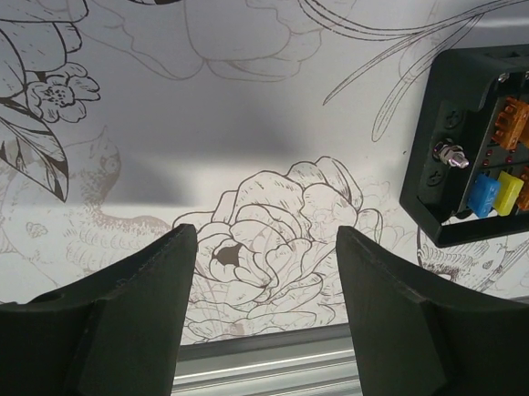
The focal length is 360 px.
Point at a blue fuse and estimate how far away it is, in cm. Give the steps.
Pixel: (484, 189)
Opposite edges: (475, 214), (490, 177)
Size in pixels = sqrt((490 - 475)^2 + (214 - 177)^2) = 40 px
Actual size: about 1.8 cm
Distance from the camera = focal length * actual size / size in pixels = 360 * 1.8 / 40 = 16.2 cm
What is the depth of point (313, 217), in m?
0.185
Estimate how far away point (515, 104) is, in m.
0.137
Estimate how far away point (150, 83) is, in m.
0.130
